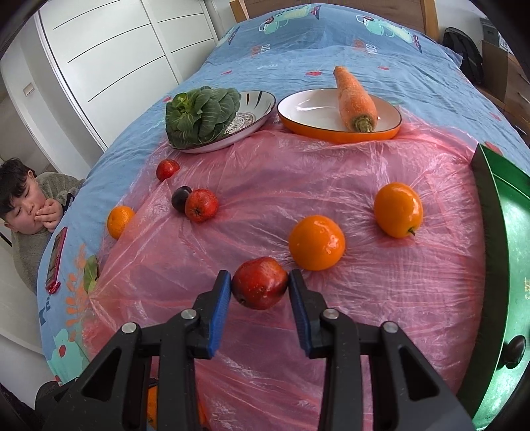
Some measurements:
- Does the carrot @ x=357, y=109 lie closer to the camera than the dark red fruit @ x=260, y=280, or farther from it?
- Farther.
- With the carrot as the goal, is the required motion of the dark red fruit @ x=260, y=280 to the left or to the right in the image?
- Right.
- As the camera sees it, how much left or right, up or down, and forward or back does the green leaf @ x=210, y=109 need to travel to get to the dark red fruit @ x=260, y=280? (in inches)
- Right 2.4 inches, down 6.9 inches, back 4.6 inches.
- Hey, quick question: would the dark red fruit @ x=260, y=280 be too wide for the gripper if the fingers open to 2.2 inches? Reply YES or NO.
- NO.
